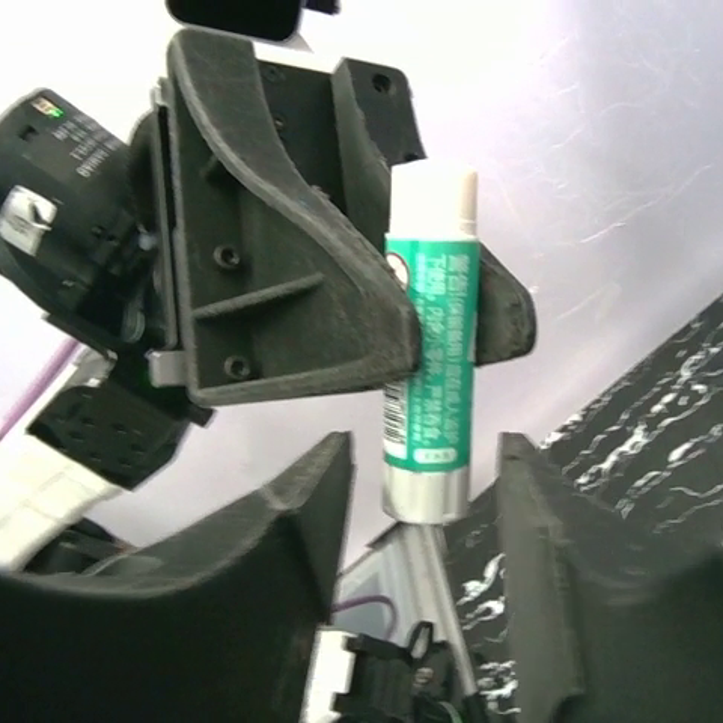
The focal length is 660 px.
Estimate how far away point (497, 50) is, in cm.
62.1
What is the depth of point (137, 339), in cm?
27.3
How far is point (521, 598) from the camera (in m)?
0.092
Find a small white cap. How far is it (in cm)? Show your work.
Location: (434, 187)
Opposite edges: (392, 199), (475, 199)
Size in the image = 475 - 392 = 83 px
Physical size ≈ 1.7 cm
Distance from the camera = focal length · physical size / size in the image = 660 · 1.7 / 83 = 13.5 cm
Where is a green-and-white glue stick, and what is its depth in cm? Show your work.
Location: (430, 241)
Opposite edges: (430, 523), (433, 162)
Size in the image = √((433 - 430)² + (523 - 162)²) = 361 px
Physical size ≈ 7.3 cm
Distance from the camera = focal length · physical size / size in the image = 660 · 7.3 / 361 = 13.3 cm
